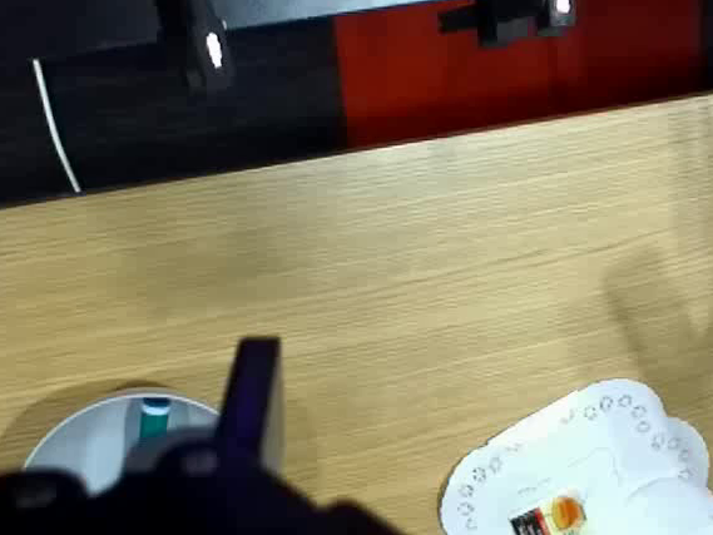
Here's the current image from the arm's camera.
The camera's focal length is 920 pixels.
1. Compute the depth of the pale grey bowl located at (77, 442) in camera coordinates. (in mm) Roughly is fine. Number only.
636
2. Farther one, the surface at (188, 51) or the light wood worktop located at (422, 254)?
light wood worktop located at (422, 254)
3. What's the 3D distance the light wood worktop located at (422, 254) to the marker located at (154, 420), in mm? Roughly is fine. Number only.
222
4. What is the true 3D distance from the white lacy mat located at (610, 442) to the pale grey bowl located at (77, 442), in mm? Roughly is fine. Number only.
398
